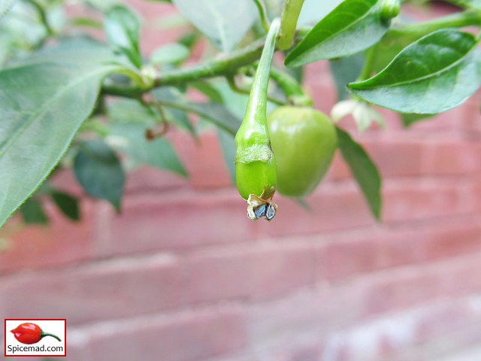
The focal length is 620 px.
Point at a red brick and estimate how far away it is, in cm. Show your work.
Pixel: (179, 222)
Edge pixels: (104, 226), (245, 214)
Apparent span = √((245 - 104)² + (226 - 214)²) = 142 px
Real span ≈ 20.0 cm
Depth = focal length · real span / apparent span = 620 · 20.0 / 142 = 87.3 cm
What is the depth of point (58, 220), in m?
0.808
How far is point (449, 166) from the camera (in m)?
1.138
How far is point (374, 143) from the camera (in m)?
1.016
